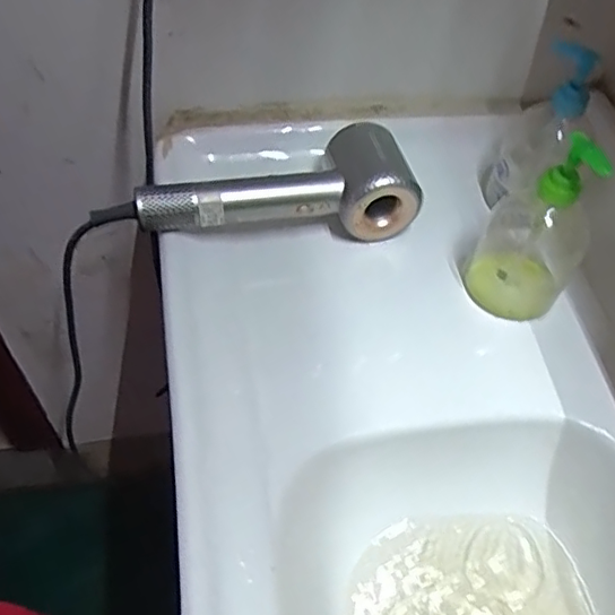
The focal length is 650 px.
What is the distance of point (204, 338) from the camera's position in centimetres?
57.8

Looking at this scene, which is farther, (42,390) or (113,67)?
(42,390)

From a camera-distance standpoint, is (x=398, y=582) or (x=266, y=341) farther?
(x=266, y=341)

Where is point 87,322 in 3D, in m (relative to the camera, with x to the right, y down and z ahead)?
(-0.317, 0.023, 0.944)

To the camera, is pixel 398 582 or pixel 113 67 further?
pixel 113 67

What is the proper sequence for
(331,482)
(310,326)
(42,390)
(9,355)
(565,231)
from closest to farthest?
(331,482), (565,231), (310,326), (9,355), (42,390)

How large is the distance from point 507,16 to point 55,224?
525 mm

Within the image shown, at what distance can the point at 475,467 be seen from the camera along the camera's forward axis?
538 millimetres

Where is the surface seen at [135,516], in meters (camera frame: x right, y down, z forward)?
(-0.359, 0.434, 1.324)

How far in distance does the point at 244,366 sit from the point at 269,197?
0.508 feet

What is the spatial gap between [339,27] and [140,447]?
89.9cm

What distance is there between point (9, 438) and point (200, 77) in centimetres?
82.0

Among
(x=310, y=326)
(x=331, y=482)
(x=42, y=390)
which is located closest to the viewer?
(x=331, y=482)

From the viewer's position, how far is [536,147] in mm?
615

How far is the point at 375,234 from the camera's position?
0.620 m

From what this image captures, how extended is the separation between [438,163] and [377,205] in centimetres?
13.4

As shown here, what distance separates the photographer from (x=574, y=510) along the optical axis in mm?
536

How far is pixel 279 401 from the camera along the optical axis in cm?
60.2

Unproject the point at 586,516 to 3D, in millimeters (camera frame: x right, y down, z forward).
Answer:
(235, 176, 528)

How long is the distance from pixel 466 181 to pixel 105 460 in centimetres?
91.9

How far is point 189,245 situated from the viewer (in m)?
0.583

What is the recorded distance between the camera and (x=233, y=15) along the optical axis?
604 millimetres

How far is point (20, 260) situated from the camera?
2.587 feet
